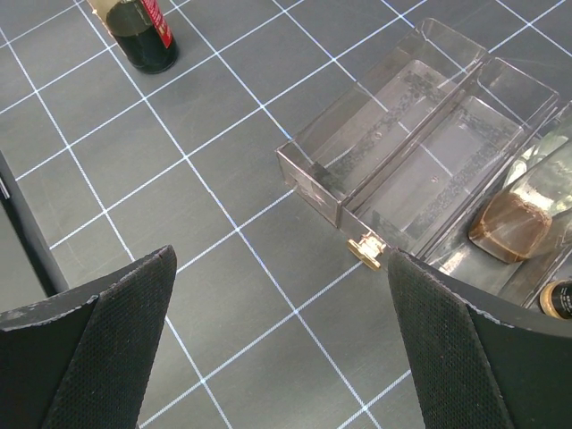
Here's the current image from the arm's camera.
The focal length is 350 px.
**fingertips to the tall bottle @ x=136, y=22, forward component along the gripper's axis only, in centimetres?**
Estimated 31.8 centimetres.

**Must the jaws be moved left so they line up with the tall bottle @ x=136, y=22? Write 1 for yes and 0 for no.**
1

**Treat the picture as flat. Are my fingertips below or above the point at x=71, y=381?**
In the picture, the fingertips are above the point at x=71, y=381.

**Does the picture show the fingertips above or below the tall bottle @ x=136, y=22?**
The fingertips appear below the tall bottle @ x=136, y=22 in the picture.

